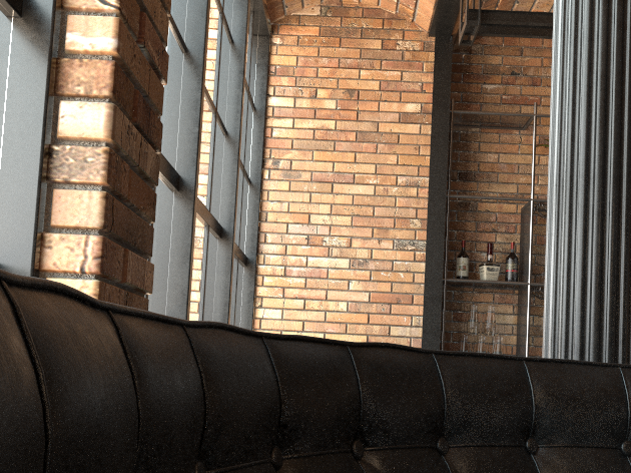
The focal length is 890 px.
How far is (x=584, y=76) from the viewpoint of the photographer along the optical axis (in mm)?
1943

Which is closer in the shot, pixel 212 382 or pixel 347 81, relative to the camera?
pixel 212 382

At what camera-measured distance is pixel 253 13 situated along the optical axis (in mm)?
5757

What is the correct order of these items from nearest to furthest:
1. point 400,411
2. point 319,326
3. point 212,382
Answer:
point 212,382, point 400,411, point 319,326

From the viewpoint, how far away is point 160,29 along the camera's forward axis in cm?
221

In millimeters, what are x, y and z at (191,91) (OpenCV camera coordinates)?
(-488, -569, 3557)

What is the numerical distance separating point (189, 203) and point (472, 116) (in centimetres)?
347

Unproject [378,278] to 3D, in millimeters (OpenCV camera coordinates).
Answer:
(417, 278, 5905)

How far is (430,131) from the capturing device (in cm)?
605

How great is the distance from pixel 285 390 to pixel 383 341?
16.3 ft

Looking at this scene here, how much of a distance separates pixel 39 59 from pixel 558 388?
3.87 feet

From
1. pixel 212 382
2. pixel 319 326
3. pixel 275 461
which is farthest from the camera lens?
pixel 319 326

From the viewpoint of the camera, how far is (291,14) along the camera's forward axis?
6217 millimetres

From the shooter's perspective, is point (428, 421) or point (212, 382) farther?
point (428, 421)

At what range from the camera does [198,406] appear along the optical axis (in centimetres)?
72

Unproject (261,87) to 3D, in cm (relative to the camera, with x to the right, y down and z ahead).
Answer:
(-36, -100, 610)

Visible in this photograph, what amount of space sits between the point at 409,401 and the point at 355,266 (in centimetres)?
479

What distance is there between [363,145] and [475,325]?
1430 millimetres

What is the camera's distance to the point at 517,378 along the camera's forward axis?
130 centimetres

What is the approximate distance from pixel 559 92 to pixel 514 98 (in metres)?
4.63

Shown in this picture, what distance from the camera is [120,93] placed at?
187 cm

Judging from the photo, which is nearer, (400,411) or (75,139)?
(400,411)

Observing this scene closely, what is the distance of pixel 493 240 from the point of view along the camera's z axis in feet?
20.8
